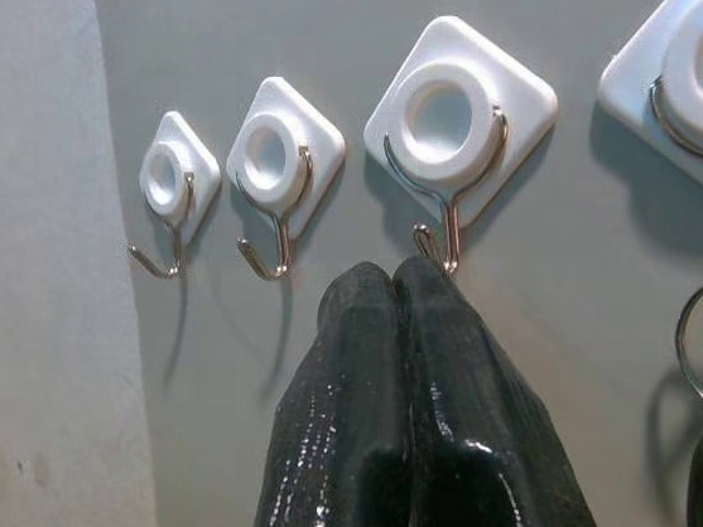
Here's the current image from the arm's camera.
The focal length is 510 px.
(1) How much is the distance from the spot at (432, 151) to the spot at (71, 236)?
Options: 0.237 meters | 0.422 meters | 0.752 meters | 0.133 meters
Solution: 0.237 meters
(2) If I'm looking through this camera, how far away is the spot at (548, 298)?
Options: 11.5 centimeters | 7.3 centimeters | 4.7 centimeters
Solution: 11.5 centimeters
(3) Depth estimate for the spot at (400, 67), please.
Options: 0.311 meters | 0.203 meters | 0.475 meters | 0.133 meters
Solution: 0.133 meters
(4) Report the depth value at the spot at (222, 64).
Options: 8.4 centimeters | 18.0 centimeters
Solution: 18.0 centimeters
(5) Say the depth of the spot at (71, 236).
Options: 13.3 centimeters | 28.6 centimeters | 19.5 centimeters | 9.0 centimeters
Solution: 28.6 centimeters
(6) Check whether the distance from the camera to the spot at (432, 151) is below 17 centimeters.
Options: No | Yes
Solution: Yes
